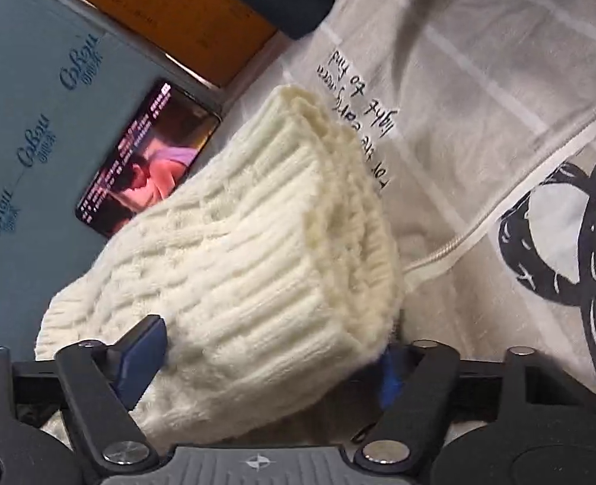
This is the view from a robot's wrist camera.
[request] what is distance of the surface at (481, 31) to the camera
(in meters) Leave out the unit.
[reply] 0.172
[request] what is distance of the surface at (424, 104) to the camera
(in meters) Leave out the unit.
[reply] 0.184
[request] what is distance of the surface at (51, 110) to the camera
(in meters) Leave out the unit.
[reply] 0.345
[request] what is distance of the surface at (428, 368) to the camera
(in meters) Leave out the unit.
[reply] 0.085
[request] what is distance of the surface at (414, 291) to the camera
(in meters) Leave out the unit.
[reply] 0.148
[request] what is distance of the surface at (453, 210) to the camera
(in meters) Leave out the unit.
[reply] 0.152
